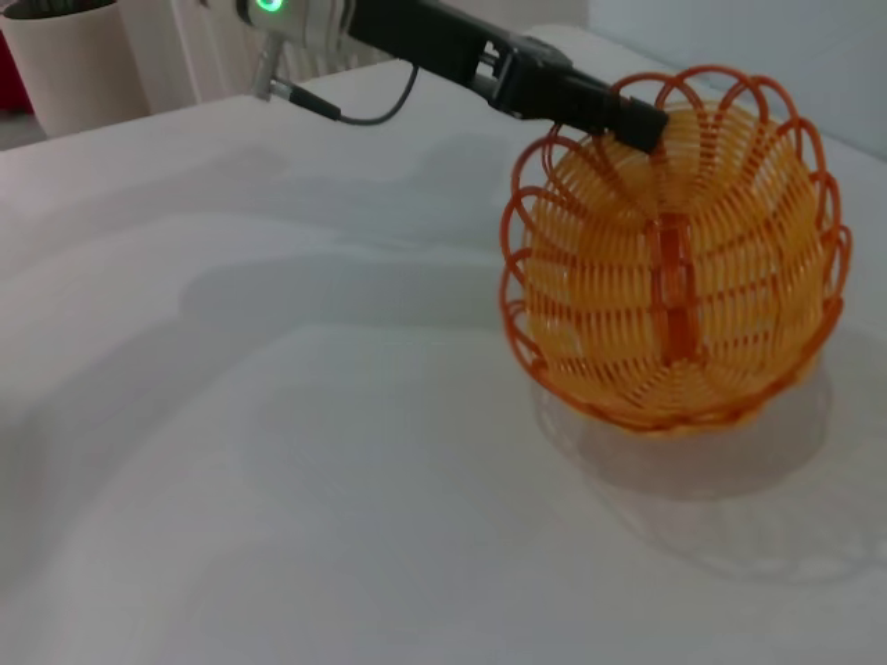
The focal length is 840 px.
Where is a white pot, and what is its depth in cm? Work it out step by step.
Position in the image: (71, 63)
Opposite edges: (21, 76), (129, 44)
Size in pixels = sqrt((129 - 21)^2 + (76 - 44)^2) = 113 px
True size: about 21.0 cm
Depth = focal length * true size / size in pixels = 840 * 21.0 / 113 = 156.1 cm
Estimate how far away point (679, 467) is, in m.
0.33
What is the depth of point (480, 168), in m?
0.57
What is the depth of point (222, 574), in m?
0.31
